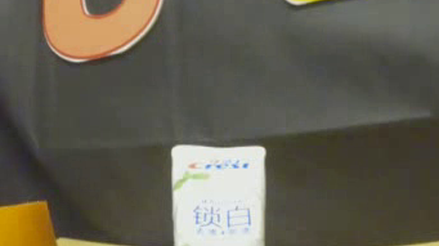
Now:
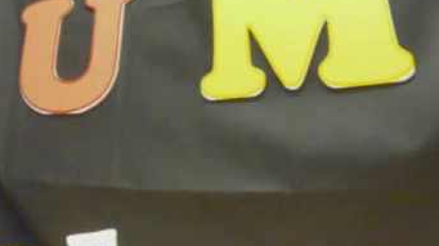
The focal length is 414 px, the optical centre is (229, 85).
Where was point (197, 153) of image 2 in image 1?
[293, 79]
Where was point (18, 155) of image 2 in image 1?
[54, 119]
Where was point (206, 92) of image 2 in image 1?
out of view
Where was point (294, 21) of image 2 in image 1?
out of view
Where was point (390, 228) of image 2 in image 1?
out of view
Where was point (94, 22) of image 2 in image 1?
out of view
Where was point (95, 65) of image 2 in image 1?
out of view
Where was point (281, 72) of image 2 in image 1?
out of view
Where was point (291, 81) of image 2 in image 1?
out of view
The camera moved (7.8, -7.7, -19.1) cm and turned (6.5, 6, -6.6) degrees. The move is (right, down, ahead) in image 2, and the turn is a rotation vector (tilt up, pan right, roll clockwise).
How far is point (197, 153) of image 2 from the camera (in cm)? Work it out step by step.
Match in image 1: (293, 79)
Lens distortion: too large to triangulate
Depth by eye ≈ 69.9 cm
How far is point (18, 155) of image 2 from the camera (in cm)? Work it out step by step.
Match in image 1: (54, 119)
Lens distortion: too large to triangulate
Depth by eye ≈ 87.5 cm
